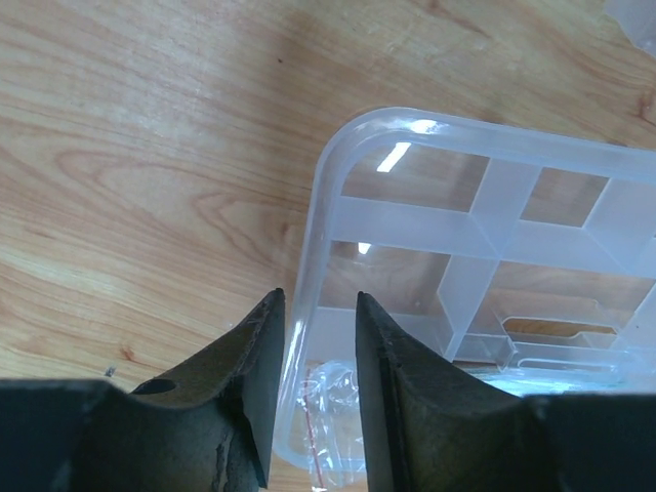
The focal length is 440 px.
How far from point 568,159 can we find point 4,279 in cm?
19.9

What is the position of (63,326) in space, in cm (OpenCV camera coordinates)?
(-10.4, 3.2, 17.2)

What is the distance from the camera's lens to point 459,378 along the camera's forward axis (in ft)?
0.264

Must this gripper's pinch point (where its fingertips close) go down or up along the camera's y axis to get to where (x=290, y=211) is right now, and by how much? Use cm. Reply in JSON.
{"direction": "up", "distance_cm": 3.1}

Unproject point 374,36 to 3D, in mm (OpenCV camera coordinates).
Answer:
(13, -59, 124)

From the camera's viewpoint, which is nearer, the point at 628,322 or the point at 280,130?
the point at 280,130

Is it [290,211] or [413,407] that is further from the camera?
[290,211]

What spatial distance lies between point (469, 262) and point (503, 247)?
0.013 meters

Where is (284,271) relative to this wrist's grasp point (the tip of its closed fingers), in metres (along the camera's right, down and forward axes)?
(-0.013, -0.009, 0.016)

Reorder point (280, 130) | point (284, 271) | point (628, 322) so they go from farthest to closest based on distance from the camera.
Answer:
point (628, 322) → point (284, 271) → point (280, 130)

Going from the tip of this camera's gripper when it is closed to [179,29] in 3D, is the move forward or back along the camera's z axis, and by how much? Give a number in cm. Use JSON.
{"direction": "back", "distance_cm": 3.0}

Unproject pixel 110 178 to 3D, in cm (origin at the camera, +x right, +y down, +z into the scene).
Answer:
(-7.0, -2.1, 14.0)

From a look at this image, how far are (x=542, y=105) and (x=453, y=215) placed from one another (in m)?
0.044

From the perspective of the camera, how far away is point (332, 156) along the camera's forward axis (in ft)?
0.465

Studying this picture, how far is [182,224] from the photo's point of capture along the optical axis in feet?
0.497

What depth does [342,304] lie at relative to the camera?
171 millimetres

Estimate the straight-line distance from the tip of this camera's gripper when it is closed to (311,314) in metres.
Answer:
0.021

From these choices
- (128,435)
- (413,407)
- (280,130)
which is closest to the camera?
(128,435)

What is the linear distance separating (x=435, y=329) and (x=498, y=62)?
0.330ft

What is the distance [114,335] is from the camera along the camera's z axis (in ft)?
0.576

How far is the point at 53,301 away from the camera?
0.540ft

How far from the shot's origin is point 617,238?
16.4 centimetres

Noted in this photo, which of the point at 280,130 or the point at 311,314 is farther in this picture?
the point at 311,314

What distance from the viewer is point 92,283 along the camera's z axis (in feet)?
0.529

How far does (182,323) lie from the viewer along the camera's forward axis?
0.175m

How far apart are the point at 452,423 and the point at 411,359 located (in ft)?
0.159

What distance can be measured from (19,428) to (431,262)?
147mm
